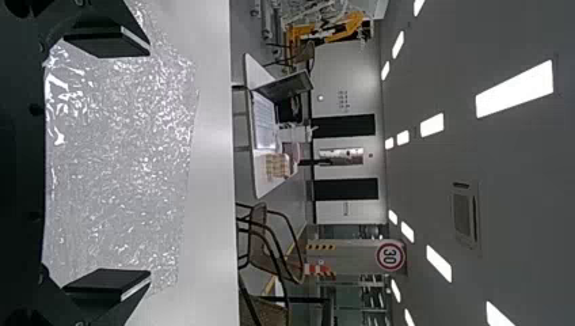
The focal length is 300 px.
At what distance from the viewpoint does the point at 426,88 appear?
17.510 ft

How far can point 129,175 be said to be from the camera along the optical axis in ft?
0.93

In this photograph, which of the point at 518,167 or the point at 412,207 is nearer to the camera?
the point at 518,167

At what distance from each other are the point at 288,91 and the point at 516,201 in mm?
2705

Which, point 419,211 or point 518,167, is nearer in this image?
point 518,167

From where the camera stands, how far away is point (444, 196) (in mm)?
4725

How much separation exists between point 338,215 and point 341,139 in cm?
235.2

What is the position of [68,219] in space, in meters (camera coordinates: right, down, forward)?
(-0.171, 0.044, 0.223)

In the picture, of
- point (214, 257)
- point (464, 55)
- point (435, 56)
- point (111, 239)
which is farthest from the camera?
point (435, 56)

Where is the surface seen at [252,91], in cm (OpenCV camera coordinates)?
(-15.9, -28.3, 119.4)

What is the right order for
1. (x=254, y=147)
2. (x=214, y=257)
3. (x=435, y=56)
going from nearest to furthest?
(x=214, y=257) → (x=254, y=147) → (x=435, y=56)

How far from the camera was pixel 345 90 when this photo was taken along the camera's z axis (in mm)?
8666

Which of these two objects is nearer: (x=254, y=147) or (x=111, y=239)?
(x=111, y=239)

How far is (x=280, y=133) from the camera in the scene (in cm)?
166.1

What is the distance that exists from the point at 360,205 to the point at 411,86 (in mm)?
4075

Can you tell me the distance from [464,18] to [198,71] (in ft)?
14.27

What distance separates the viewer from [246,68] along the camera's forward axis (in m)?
1.18

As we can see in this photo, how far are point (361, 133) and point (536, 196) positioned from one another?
248.40 inches

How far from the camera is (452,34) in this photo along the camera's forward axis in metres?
4.15

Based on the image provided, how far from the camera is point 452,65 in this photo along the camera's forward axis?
419.2 centimetres

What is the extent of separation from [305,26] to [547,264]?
19.158ft

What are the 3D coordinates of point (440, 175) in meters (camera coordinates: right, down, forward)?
(2.460, 0.237, 4.877)

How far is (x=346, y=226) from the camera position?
9.16 m
